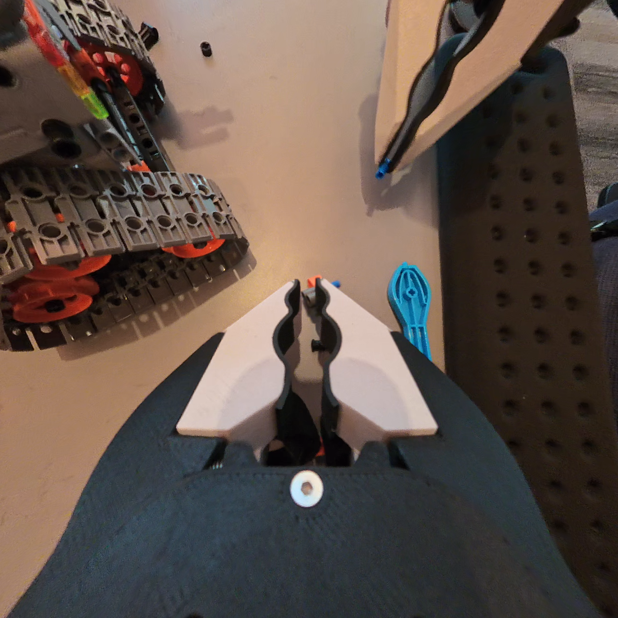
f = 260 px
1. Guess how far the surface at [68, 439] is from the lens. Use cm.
Looks like 14.8 cm.
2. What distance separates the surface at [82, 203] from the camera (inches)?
The surface at [82, 203] sits about 3.9 in away.
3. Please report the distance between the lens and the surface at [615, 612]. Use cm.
Approximately 14.0 cm.
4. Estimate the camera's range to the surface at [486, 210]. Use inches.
It's about 6.6 in away.
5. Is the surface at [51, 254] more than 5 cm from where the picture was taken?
Yes.
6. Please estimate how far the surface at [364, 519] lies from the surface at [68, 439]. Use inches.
It's about 7.2 in.
